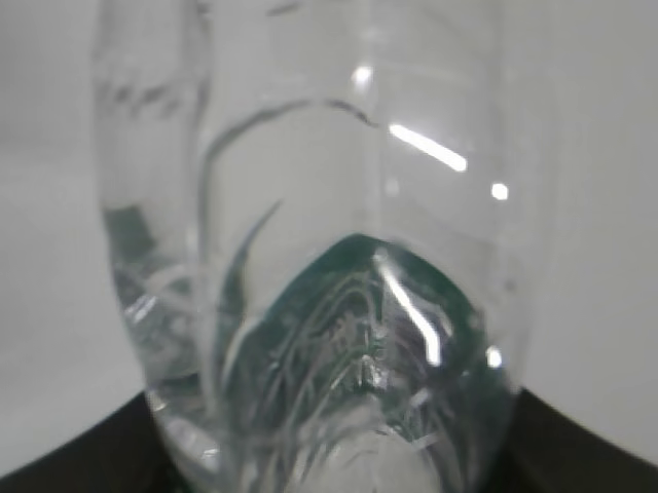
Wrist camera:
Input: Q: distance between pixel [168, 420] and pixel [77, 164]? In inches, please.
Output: Around 8.1 in.
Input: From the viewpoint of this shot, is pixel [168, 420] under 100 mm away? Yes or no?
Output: Yes.
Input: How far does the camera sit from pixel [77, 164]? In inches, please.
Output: Around 9.7 in.
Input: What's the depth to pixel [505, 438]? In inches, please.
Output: Around 2.8 in.
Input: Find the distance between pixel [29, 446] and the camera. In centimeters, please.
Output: Around 23.7 cm.
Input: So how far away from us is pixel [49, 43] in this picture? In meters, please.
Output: Around 0.225 m.
